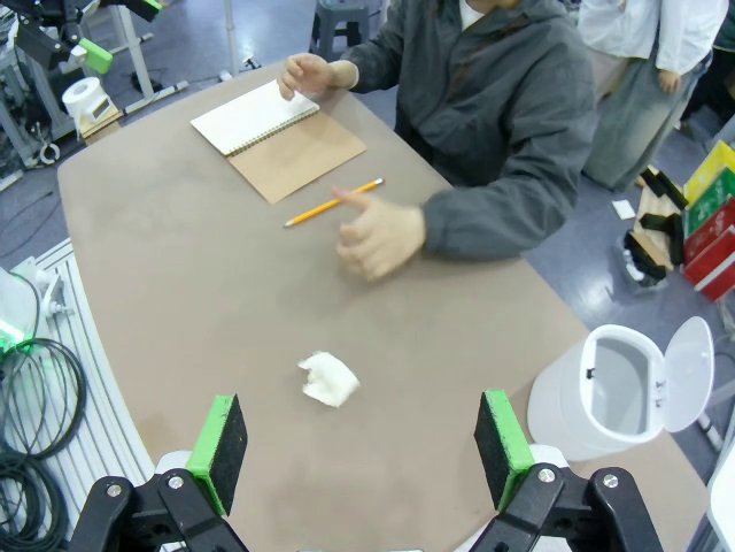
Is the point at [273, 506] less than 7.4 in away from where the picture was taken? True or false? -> False.
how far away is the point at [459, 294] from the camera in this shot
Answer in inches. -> About 22.9 in from the camera.
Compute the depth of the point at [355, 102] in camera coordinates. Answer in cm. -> That's 77.7 cm.
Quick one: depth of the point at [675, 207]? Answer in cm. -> I'd say 202.4 cm.
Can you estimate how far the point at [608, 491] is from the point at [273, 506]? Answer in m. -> The distance is about 0.435 m.
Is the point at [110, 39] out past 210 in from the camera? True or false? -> False.
